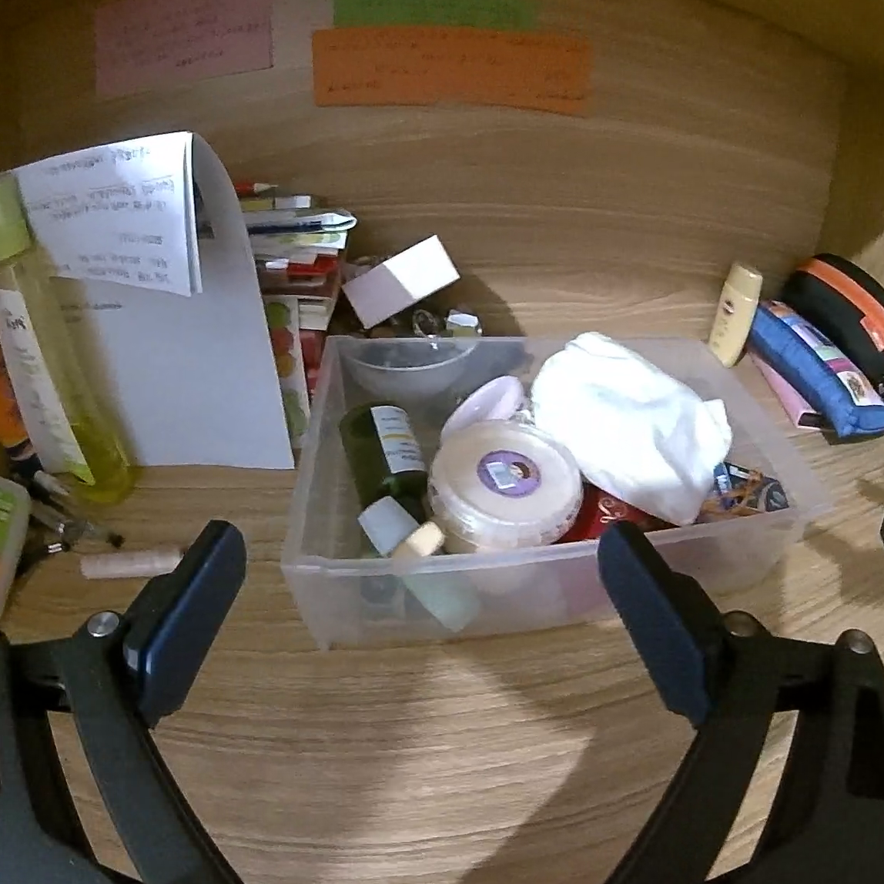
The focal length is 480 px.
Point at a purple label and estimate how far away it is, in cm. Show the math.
Pixel: (503, 488)
Edges: (477, 467), (541, 480)
Apparent size = √((541 - 477)² + (480 - 467)²) = 65 px
True size ≈ 2.9 cm
Depth = focal length · true size / apparent size = 480 · 2.9 / 65 = 21.4 cm
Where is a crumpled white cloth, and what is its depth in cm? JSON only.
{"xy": [634, 423], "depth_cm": 19.0}
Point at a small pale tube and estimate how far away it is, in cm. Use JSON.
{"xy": [134, 563], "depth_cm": 21.6}
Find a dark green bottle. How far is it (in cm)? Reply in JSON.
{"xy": [384, 457], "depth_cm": 24.1}
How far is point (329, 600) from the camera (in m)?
0.167
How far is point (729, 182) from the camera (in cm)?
33.9
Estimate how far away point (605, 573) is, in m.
0.104
